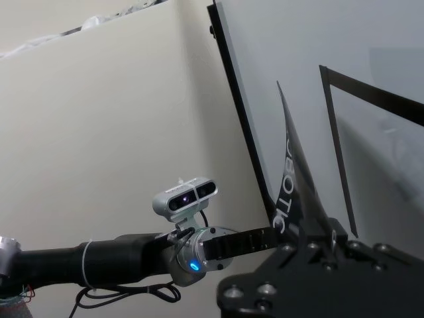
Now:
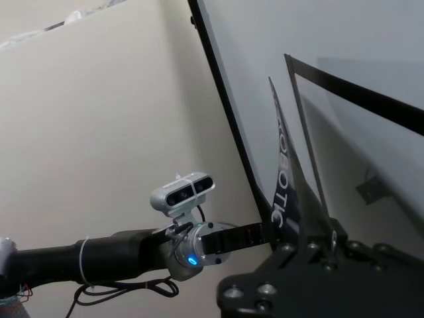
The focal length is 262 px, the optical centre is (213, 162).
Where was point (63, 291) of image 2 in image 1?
[66, 292]
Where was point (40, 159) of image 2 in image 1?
[51, 158]
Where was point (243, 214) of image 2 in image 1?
[250, 222]
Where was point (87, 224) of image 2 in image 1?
[93, 226]
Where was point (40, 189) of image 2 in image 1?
[49, 188]
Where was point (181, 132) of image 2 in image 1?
[193, 137]
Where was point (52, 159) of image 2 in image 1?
[62, 159]
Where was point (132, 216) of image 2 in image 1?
[139, 220]
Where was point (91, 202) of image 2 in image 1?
[98, 203]
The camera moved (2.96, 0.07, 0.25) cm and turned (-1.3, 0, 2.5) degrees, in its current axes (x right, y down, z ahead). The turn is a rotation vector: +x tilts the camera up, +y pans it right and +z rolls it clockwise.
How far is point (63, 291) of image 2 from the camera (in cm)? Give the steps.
Match in image 1: (66, 292)
Lens distortion: small
Corrected for the turn = (66, 292) rotated by (1.3, 0, -2.5) degrees = (73, 291)
Shift in x = 73 - 63 = 10 px
Pixels from centre = 73 - 213 = -140 px
Depth = (focal length * move right - pixels from centre * move ahead) / shift = (262 * 2.96 - (-140) * 0.25) / 10 = (775.52 - (-35)) / 10 = 810.52 / 10 = 81.1 cm
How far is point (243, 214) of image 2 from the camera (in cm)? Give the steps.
Match in image 1: (250, 222)
Lens distortion: small
Corrected for the turn = (250, 222) rotated by (1.3, 0, -2.5) degrees = (252, 214)
Shift in x = 252 - 243 = 9 px, too small to triangulate
Depth: about 81.4 cm
